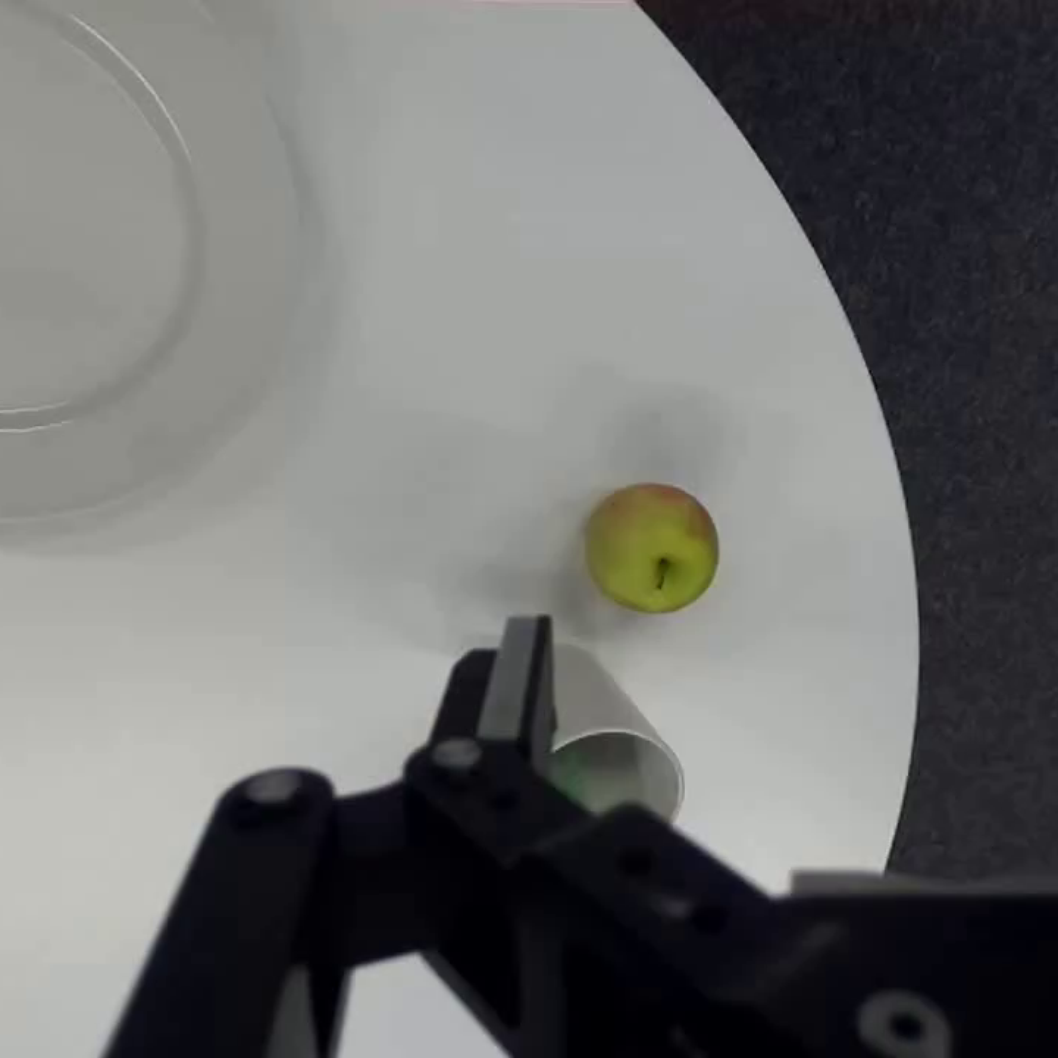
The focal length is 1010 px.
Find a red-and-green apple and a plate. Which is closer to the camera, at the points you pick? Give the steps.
Red-and-green apple: pixel (647, 526), depth ≈ 50.3 cm
Plate: pixel (0, 200), depth ≈ 41.4 cm
Depths: 41.4 < 50.3
Answer: plate
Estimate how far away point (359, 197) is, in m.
0.46
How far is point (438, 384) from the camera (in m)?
0.50
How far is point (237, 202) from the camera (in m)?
0.43
